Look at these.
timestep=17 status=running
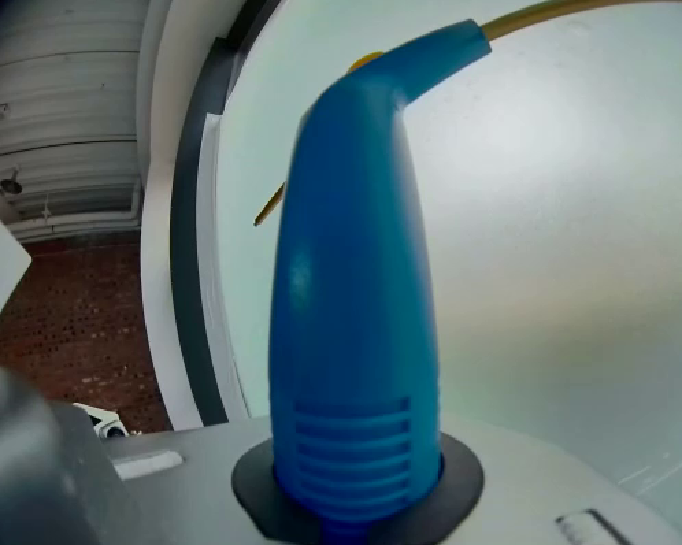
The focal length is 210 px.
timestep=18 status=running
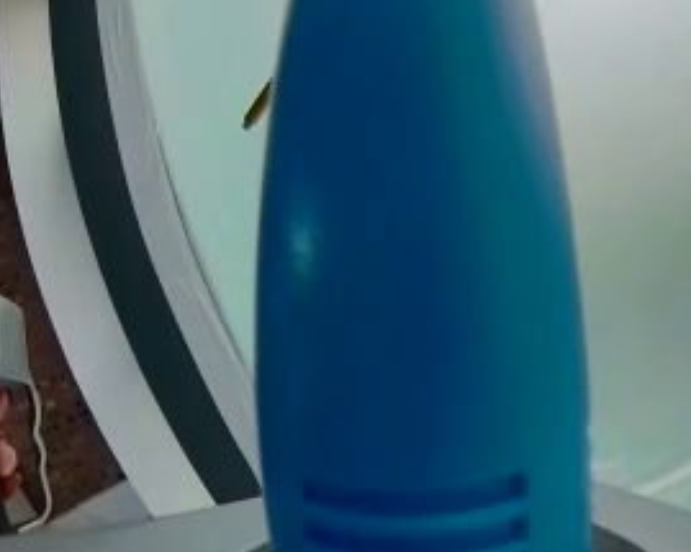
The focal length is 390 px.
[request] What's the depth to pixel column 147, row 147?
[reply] 50.0 centimetres
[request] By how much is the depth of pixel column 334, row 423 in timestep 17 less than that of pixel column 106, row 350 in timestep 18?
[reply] 121.2 centimetres
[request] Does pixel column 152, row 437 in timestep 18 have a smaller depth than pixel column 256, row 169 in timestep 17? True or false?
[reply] false
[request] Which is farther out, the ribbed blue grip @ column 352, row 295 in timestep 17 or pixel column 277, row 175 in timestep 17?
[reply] pixel column 277, row 175 in timestep 17
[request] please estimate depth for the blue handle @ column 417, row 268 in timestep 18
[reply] 3.9 centimetres
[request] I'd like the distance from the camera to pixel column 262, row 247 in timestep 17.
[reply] 46.6 centimetres
